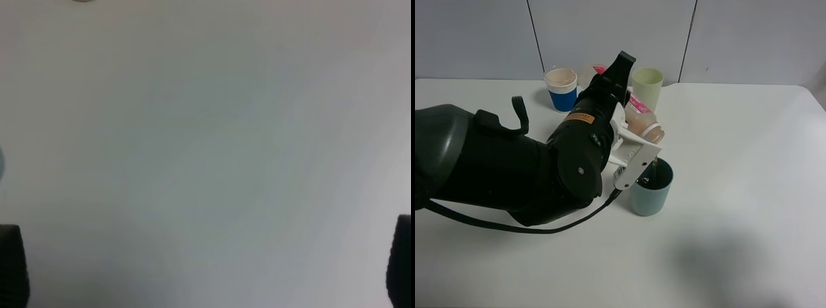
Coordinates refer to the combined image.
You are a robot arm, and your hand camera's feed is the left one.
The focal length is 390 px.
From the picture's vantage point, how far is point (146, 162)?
0.345m

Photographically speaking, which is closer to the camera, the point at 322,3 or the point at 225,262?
the point at 225,262

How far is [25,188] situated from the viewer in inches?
12.81

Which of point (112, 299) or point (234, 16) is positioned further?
point (234, 16)

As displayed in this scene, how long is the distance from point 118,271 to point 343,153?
0.724 feet

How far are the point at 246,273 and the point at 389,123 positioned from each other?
0.205m

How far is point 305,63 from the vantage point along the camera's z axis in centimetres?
41.3

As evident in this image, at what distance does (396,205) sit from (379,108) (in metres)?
0.102

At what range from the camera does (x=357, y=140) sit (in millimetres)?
374

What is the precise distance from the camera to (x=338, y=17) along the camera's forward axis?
44.9 cm

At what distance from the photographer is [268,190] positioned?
0.343 m

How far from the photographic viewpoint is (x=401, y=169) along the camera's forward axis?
36.4 cm

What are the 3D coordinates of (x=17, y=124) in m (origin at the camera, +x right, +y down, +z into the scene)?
(-0.169, -0.027, 0.351)

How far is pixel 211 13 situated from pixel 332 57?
14.1 centimetres

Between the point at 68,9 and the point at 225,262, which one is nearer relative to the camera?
the point at 225,262

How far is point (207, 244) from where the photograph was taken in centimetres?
31.8

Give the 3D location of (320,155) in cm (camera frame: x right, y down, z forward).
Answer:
(10.6, 0.2, 36.4)

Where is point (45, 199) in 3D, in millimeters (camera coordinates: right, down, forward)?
(-131, 37, 322)

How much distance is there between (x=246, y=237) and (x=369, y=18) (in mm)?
301

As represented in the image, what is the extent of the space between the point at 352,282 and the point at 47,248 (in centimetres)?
23.6

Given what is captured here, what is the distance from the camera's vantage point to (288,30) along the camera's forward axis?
1.421 ft
